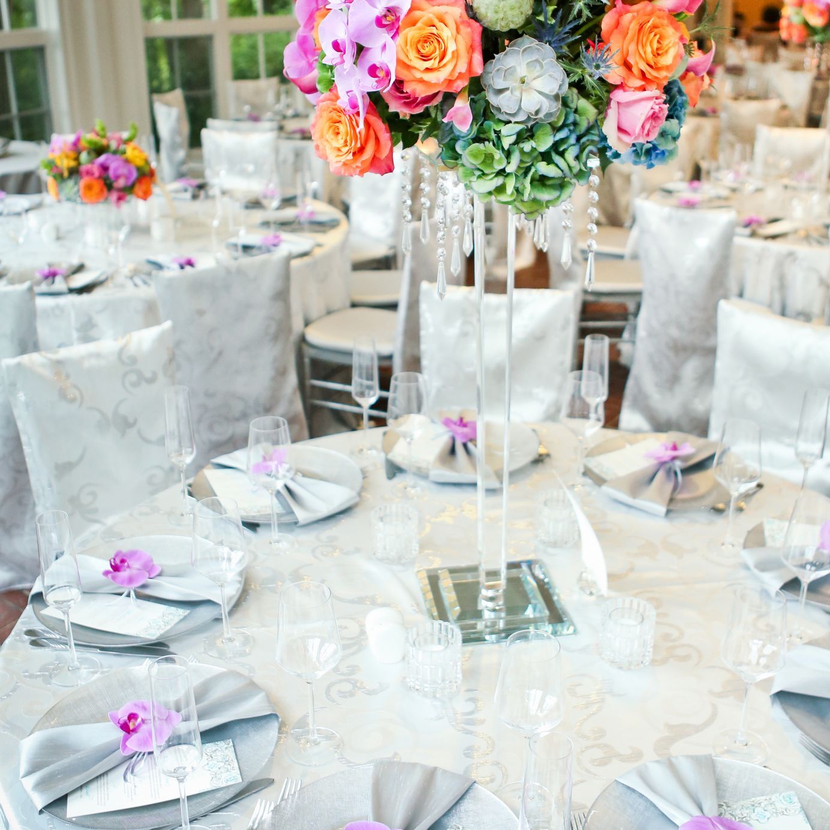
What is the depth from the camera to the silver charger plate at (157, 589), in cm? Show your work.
Edges: (32, 601), (247, 573)
True span across the line of sight ≈ 33.2 cm
Span in pixels = √((247 - 32)² + (601 - 573)²) = 217 px
Focal length ≈ 1100 px
Distance = focal length · true span / span in pixels = 1100 · 33.2 / 217 = 168.3 cm
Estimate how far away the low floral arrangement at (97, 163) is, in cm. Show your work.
Edges: (40, 167), (154, 167)
True span across the line of sight ≈ 35.8 cm
Span in pixels = 154 - 40 = 114 px
Distance = focal length · true span / span in pixels = 1100 · 35.8 / 114 = 345.4 cm
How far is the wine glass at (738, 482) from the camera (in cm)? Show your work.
Edges: (734, 418), (734, 547)
True span across the line of sight ≈ 23.1 cm
Span in pixels = 547 - 418 = 129 px
Distance = focal length · true span / span in pixels = 1100 · 23.1 / 129 = 197.0 cm
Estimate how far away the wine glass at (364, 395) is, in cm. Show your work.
Edges: (362, 341), (371, 462)
True span across the line of sight ≈ 24.9 cm
Span in pixels = √((371 - 362)² + (462 - 341)²) = 121 px
Distance = focal length · true span / span in pixels = 1100 · 24.9 / 121 = 226.4 cm
